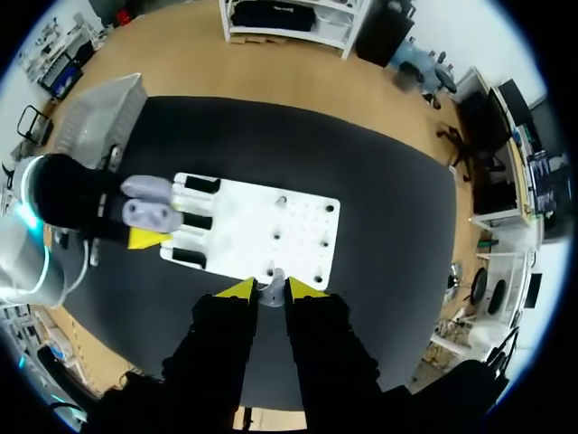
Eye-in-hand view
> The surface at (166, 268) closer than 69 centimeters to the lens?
yes
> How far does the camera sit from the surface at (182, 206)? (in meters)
0.305 meters, roughly.
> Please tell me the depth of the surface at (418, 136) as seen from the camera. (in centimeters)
About 123.1 centimeters from the camera.
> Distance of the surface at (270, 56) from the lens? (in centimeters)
Roughly 125.6 centimeters.
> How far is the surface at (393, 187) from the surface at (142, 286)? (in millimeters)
~543 millimeters
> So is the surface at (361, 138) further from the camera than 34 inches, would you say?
no
